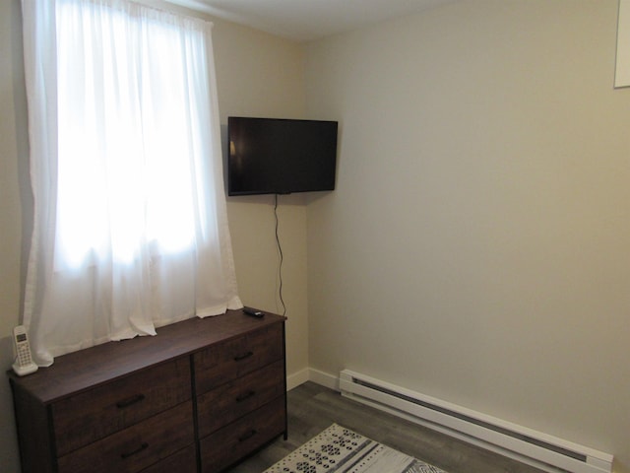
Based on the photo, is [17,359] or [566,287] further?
[566,287]

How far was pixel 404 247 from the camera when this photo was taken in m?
2.83

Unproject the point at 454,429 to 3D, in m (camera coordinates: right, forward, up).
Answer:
(0.86, 2.64, -1.18)

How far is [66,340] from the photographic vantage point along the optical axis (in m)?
2.06

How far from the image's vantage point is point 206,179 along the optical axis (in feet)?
8.36

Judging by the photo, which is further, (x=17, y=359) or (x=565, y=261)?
(x=565, y=261)

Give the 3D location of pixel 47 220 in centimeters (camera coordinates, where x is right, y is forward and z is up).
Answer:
(-121, 195, 7)

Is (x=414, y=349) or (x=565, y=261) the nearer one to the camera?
(x=565, y=261)

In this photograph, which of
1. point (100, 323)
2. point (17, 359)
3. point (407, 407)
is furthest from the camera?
point (407, 407)

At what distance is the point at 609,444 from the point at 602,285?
0.82 meters

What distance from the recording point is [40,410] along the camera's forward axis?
65.8 inches

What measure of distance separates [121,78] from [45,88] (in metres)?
0.37

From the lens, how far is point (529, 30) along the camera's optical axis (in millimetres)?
2219

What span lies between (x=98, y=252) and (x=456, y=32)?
2284mm

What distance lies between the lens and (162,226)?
7.85 feet

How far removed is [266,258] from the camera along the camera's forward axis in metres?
3.09

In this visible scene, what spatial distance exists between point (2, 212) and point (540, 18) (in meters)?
2.71

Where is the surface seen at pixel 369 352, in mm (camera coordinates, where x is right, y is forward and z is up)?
(393, 3094, -833)

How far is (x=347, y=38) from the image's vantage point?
2.94 meters

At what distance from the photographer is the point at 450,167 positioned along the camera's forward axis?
2564mm

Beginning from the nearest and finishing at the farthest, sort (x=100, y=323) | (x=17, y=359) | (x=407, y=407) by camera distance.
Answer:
(x=17, y=359) < (x=100, y=323) < (x=407, y=407)

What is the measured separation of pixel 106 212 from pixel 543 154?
7.36 feet

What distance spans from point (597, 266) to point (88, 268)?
2522mm
